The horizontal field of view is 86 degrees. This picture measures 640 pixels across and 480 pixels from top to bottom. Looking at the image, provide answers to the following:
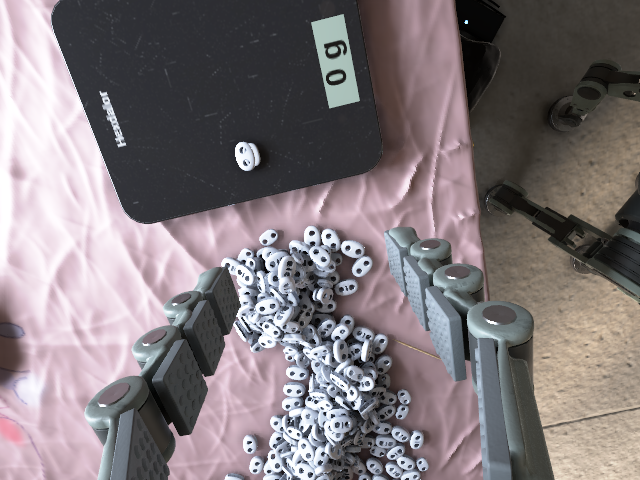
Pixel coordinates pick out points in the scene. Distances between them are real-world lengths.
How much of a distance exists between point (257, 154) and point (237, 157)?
0.61 inches

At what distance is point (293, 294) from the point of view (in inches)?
12.16

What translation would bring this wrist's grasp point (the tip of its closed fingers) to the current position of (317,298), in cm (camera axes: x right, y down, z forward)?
(0.2, 3.3, 15.8)

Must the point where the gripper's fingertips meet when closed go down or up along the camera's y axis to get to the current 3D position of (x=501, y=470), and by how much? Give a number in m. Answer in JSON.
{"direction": "down", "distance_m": 0.017}

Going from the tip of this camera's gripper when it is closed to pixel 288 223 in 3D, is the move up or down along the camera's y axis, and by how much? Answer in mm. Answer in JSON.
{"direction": "up", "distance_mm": 34}

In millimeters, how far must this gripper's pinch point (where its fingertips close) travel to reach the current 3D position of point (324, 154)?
154

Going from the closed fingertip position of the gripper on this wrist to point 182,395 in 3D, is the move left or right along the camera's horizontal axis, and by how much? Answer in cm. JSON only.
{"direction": "left", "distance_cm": 3.6}

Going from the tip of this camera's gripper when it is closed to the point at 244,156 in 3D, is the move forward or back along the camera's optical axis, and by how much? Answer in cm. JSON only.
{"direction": "forward", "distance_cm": 11.9}

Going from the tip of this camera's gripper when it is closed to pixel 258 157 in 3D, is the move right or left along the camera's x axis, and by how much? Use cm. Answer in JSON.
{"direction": "left", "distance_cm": 4.4}

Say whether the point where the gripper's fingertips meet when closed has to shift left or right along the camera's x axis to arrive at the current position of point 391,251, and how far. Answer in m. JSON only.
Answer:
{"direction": "right", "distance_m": 0.035}

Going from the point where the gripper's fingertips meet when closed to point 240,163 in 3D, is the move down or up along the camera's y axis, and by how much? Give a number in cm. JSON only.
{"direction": "up", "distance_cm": 7.9}

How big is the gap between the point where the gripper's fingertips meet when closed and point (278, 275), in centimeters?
14.6

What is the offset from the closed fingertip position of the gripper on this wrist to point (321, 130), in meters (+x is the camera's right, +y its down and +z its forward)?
(0.005, -0.105, 0.121)

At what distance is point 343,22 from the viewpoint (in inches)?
9.84

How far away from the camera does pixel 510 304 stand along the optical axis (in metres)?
0.089

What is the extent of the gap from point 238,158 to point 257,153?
0.050 ft

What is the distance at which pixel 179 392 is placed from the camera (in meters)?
0.099

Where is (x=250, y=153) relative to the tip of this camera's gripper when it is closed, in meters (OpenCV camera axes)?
(-0.050, -0.086, 0.119)

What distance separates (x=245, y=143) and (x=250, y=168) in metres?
0.019

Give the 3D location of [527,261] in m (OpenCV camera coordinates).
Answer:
(0.642, 0.067, 1.068)
